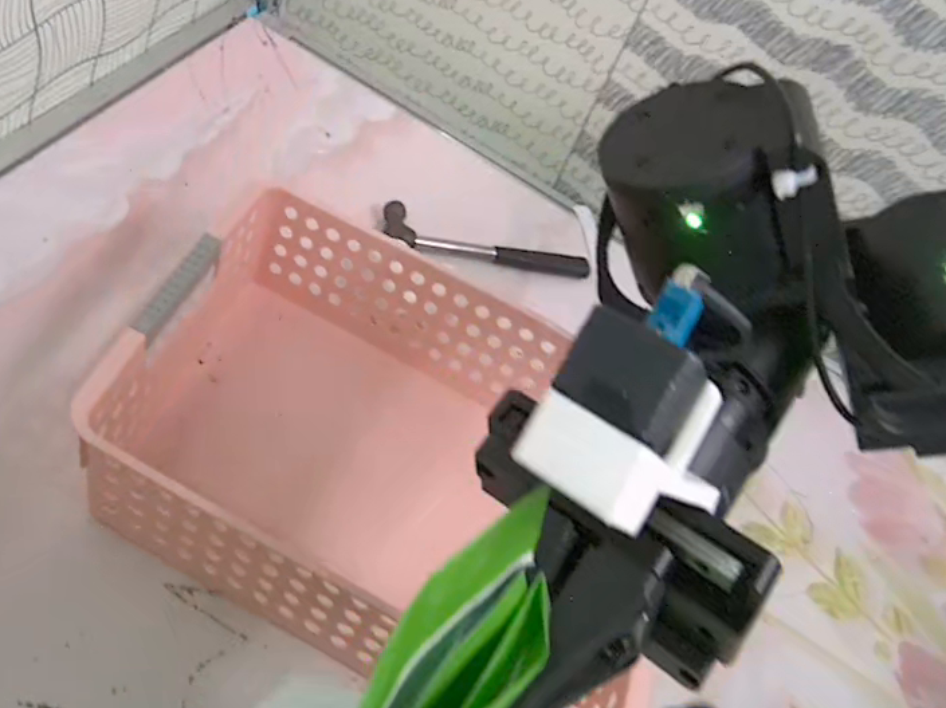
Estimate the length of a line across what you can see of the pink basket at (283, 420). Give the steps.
Physical size ≈ 22.4 cm
Edge pixels: (212, 587), (406, 249)
Apparent size = sqrt((406 - 212)^2 + (587 - 249)^2) = 390 px
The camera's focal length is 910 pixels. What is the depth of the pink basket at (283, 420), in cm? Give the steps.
Depth = focal length * physical size / apparent size = 910 * 22.4 / 390 = 52.3 cm
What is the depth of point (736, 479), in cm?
31.3
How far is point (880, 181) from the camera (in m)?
0.703
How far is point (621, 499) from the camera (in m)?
0.226
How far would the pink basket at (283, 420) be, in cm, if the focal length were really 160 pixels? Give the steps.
Depth = focal length * physical size / apparent size = 160 * 22.4 / 390 = 9.2 cm
